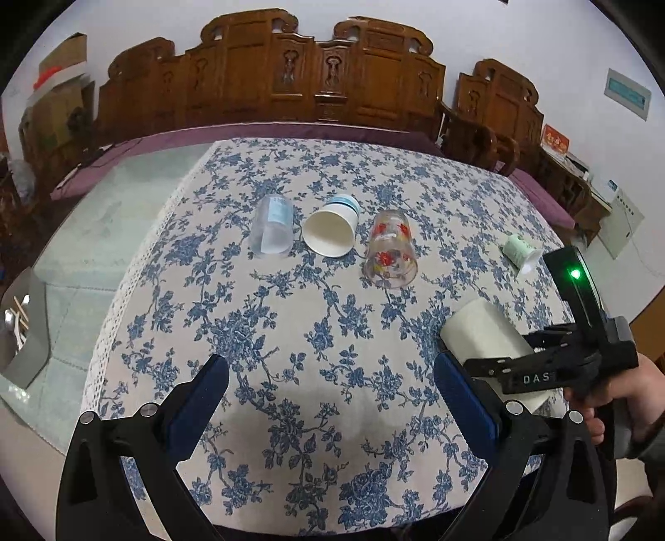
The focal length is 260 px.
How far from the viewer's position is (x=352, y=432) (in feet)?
0.697

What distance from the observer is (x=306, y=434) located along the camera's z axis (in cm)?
20.8

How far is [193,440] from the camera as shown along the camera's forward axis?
7.0cm

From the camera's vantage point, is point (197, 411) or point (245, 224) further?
point (245, 224)

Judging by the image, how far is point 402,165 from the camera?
1.947 feet

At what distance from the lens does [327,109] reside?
1090 millimetres

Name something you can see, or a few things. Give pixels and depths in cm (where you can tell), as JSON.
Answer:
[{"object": "paper cup", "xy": [330, 229], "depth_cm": 32.8}, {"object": "small green pot", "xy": [521, 251], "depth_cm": 36.2}, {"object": "tablecloth", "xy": [290, 333], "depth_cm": 27.4}, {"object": "glass", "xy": [390, 256]}]

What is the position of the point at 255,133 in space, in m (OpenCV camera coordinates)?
(-0.334, -0.651, 0.944)

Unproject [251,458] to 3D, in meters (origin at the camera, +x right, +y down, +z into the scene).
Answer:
(-0.074, 0.160, 0.185)

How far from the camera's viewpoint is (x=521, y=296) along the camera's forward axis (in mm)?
351

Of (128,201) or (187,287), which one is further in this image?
(128,201)

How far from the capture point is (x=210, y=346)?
25.0 centimetres

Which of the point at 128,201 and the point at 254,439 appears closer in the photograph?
the point at 254,439

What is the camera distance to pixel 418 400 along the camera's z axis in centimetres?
23.5

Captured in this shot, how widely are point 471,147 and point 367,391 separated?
102.8 cm

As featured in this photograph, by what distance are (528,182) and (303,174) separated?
4.242ft

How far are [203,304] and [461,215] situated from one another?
0.498 metres

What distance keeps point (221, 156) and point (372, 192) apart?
1.258 feet
